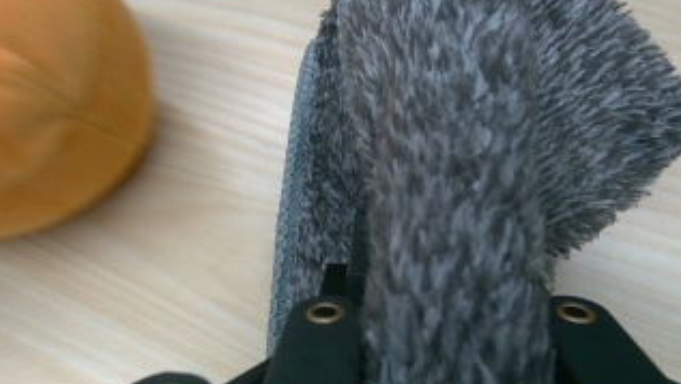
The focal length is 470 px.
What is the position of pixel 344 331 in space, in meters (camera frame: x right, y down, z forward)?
(0.001, 0.022, 0.072)

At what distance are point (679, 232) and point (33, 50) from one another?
0.228 m

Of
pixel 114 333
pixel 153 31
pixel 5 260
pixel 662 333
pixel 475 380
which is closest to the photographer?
pixel 475 380

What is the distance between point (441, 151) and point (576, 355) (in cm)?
3.6

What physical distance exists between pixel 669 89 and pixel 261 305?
145 mm

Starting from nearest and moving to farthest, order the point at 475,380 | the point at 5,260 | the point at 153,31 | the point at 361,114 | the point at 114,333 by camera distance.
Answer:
the point at 475,380 < the point at 361,114 < the point at 114,333 < the point at 5,260 < the point at 153,31

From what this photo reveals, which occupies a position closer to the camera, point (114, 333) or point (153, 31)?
point (114, 333)

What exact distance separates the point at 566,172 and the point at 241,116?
153 mm

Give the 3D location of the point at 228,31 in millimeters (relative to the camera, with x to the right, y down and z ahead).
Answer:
(-56, -81, 245)

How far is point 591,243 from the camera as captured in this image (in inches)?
6.65

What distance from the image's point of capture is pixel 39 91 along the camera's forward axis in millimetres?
149

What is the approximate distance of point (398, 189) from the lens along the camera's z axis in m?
0.075

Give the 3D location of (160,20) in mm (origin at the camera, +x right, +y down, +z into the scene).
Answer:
(-93, -89, 255)

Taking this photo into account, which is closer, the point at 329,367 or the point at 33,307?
the point at 329,367

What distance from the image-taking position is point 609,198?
0.348ft

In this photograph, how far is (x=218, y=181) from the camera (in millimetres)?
205

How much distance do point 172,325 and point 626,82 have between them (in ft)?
0.547

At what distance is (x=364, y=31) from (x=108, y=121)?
4.44 inches

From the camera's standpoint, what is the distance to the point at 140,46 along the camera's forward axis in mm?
185

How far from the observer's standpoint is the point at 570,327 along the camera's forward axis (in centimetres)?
6.9

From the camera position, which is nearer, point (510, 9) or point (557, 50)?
point (510, 9)

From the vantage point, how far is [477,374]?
6.1 centimetres

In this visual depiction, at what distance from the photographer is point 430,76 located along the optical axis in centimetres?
8.0
